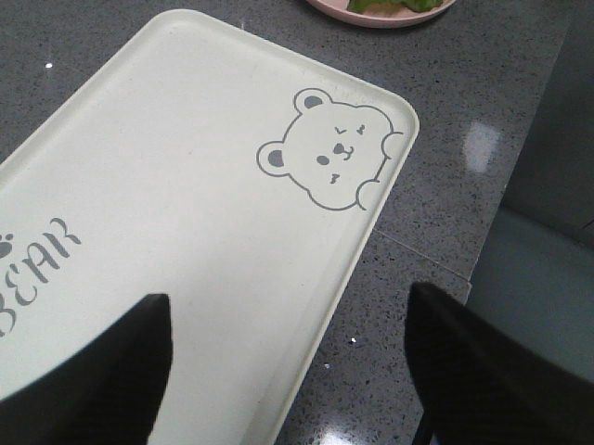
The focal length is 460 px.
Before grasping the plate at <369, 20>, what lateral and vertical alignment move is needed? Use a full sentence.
The in-plane displacement between the gripper axis and the plate at <369, 20> amounts to 0.09 m right and 0.07 m up.
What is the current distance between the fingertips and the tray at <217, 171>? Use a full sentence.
The separation between the fingertips and the tray at <217, 171> measures 0.26 m.
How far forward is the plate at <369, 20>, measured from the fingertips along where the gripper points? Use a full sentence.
The gripper's remaining advance to be level with the plate at <369, 20> is 0.37 m.
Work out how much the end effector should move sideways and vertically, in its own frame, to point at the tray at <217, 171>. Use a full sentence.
Aligning the claw with the tray at <217, 171> in the end effector's frame takes 0.05 m left and 0.04 m down.
